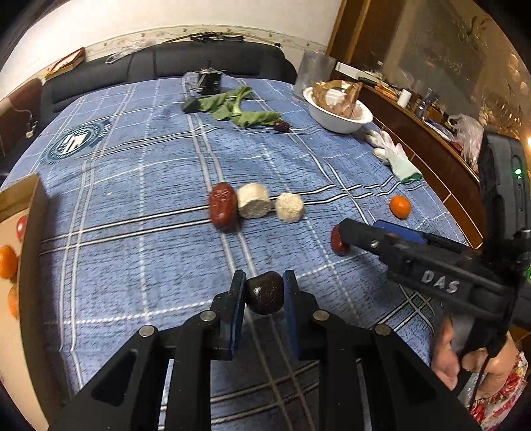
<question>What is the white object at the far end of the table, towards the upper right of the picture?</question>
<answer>It is a white bowl with brownish items in it.</answer>
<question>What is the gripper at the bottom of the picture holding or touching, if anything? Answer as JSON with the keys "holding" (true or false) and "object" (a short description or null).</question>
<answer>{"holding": true, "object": "small dark round wrinkled item"}</answer>
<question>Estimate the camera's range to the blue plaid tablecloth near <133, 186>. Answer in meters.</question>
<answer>0.182m</answer>
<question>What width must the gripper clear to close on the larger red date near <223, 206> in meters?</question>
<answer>0.024m</answer>
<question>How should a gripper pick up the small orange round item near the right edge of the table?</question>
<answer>Gently, around its sides, without squeezing hard.</answer>
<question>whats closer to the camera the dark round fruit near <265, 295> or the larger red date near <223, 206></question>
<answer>the dark round fruit</answer>
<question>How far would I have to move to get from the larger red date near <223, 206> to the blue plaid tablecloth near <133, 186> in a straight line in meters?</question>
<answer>0.110m</answer>
